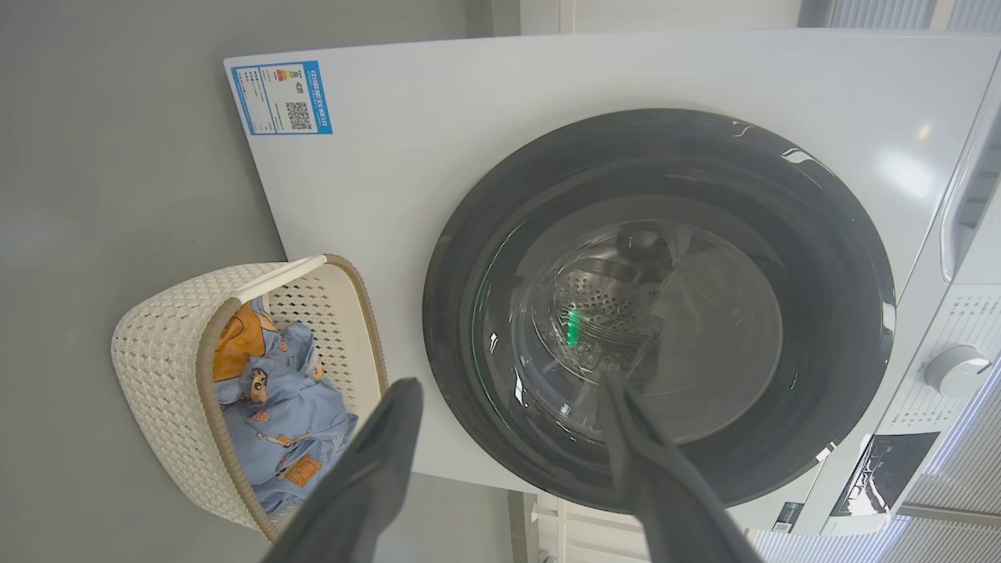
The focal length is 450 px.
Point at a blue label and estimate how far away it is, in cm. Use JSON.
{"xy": [282, 96], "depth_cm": 44.1}
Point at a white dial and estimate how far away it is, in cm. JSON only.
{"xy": [955, 367], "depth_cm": 40.4}
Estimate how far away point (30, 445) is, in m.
0.32
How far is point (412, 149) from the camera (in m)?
0.44
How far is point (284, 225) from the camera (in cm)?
52.1
